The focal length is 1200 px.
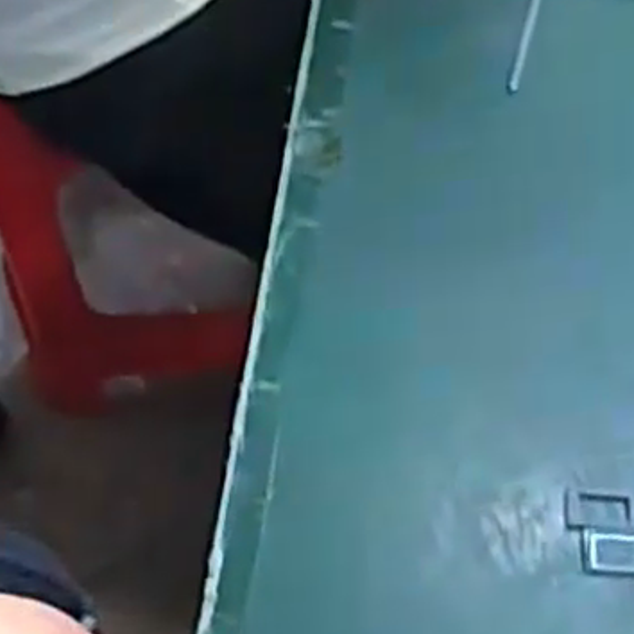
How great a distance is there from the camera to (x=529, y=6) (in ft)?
1.37

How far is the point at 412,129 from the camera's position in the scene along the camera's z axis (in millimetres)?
402

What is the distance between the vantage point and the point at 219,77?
673 mm

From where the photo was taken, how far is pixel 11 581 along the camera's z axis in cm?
25.3

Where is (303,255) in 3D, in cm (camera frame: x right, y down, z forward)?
(-0.4, -2.0, 37.9)

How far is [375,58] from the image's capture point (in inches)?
16.51

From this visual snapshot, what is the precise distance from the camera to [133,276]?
3.889 ft

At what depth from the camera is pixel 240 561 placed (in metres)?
0.34

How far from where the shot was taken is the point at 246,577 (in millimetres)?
333

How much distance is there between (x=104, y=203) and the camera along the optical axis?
1234 millimetres
